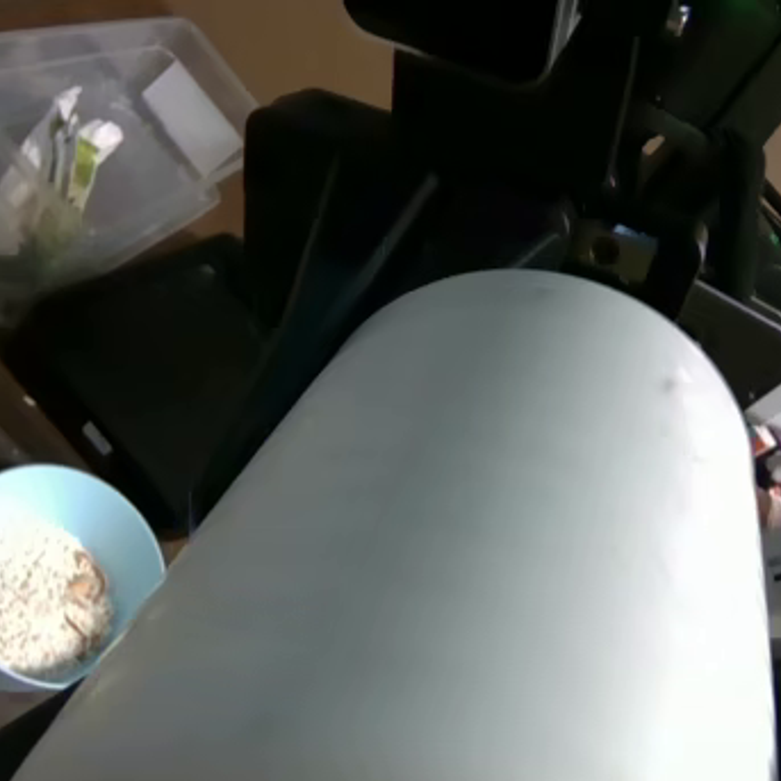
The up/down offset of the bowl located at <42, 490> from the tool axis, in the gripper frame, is 0.142m down.
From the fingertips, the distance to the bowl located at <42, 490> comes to 0.381m.
